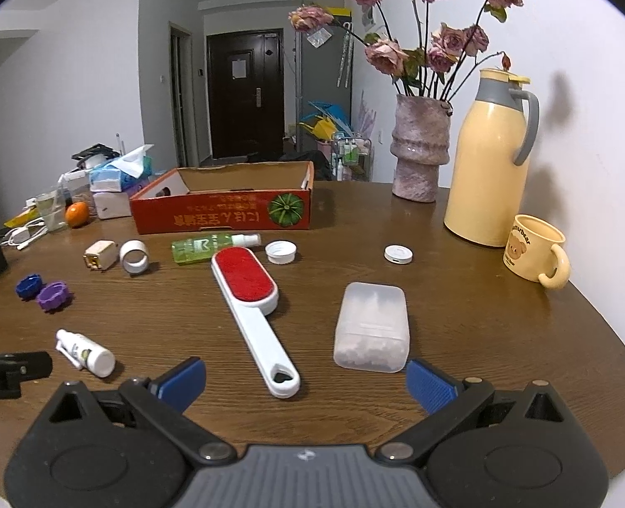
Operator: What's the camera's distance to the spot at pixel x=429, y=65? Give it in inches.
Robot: 19.3 inches.
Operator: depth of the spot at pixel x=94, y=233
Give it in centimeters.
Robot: 54.9 centimeters.
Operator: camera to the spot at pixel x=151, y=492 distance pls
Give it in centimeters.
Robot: 3.6 centimeters.
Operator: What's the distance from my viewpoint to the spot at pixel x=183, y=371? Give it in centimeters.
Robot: 10.3 centimeters.
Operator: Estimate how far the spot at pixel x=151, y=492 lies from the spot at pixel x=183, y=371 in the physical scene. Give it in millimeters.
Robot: 71 millimeters.
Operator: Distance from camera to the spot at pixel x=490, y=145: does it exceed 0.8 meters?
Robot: No.
